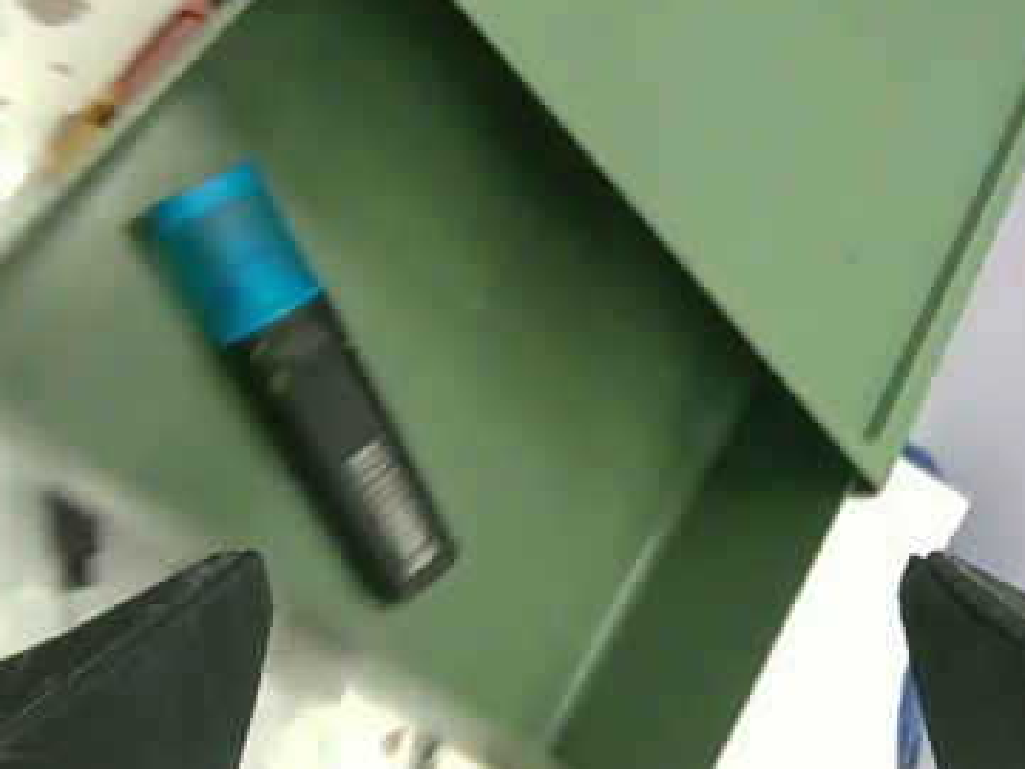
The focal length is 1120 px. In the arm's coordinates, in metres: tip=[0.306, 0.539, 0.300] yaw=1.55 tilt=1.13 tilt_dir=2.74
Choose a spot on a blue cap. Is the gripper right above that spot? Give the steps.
Blue cap: at (231, 251)
Spot straight below the gripper: (67, 574)
Gap right in the image ≈ -0.010 m (measured parallel to the ground, though from here the point appears right of the landing spot)
Gap up in the image ≈ 0.068 m
Image right, in the arm's axes = (cos(yaw), sin(yaw)) = (cos(1.55), sin(1.55)) = (0.021, 1.000)
Image up, in the arm's axes = (-sin(yaw), cos(yaw)) = (-1.000, 0.021)
Move = gap right × image right + gap up × image up = -0.010 × (0.021, 1.000) + 0.068 × (-1.000, 0.021) = (-0.068, -0.009) m
New position = tip + move = (0.306, 0.539) + (-0.068, -0.009) = (0.238, 0.530) m
Distance to move = √((-0.068)² + (-0.009)²) = 0.069 m
Lined up (within 0.02 m)? 0.069 ≥ 0.02, so no
